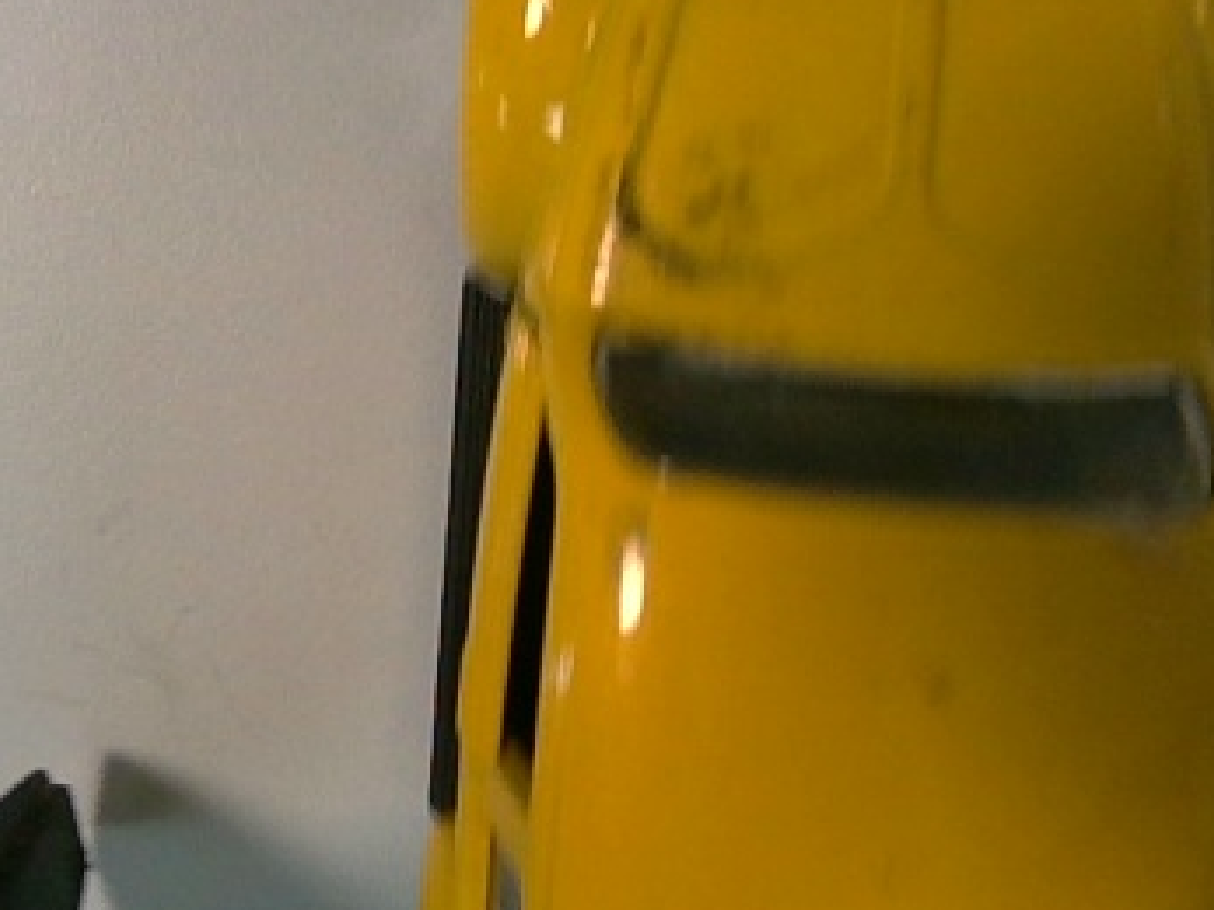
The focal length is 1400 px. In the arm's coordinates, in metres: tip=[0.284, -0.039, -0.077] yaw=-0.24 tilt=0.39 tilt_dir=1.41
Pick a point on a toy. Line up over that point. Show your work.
Toy: pixel (893, 673)
Going straight down, the gripper lands at: (551, 787)
Offset right in the picture ~ 0.014 m
Offset up in the picture ~ 0.018 m
Picture right, in the arm's axes = (cos(yaw), sin(yaw)) = (cos(-0.24), sin(-0.24)) = (0.971, -0.238)
Picture up, in the arm's axes = (-sin(yaw), cos(yaw)) = (0.238, 0.971)
Move = offset right * picture right + offset up * picture up = 0.014 * (0.971, -0.238) + 0.018 * (0.238, 0.971) = (0.018, 0.014) m
Goal = tip + move = (0.284, -0.039) + (0.018, 0.014) = (0.302, -0.025) m
Distance to move = sqrt(0.018**2 + 0.014**2) = 0.023 m
Lined up before moving (within 0.02 m)? 0.023 >= 0.02, so no
